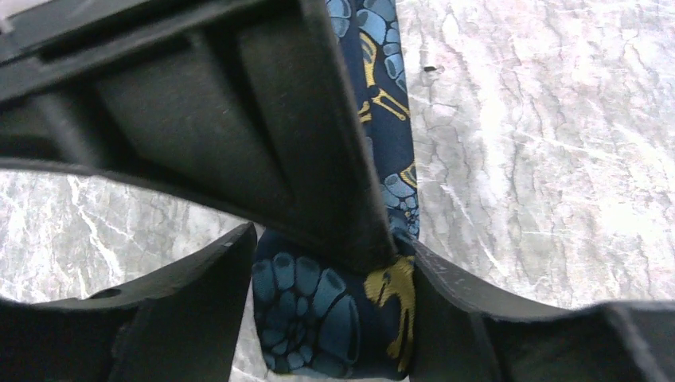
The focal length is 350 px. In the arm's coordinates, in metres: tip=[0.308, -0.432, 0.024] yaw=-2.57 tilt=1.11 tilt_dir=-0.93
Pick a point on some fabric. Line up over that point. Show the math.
Fabric: pixel (333, 316)
Spot straight below the gripper: (322, 233)
Offset right in the image ≈ 0.012 m
Offset up in the image ≈ -0.030 m
Image right, in the arm's axes = (cos(yaw), sin(yaw)) = (cos(-2.57), sin(-2.57)) = (-0.841, -0.541)
Image up, in the arm's axes = (-sin(yaw), cos(yaw)) = (0.541, -0.841)
Move = offset right × image right + offset up × image up = 0.012 × (-0.841, -0.541) + (-0.030) × (0.541, -0.841) = (-0.026, 0.019) m
Target = tip + move = (0.308, -0.432) + (-0.026, 0.019) = (0.282, -0.413) m
Length of the move = √((-0.026)² + 0.019²) = 0.032 m
Lined up to begin with (within 0.02 m)? 0.032 ≥ 0.02, so no
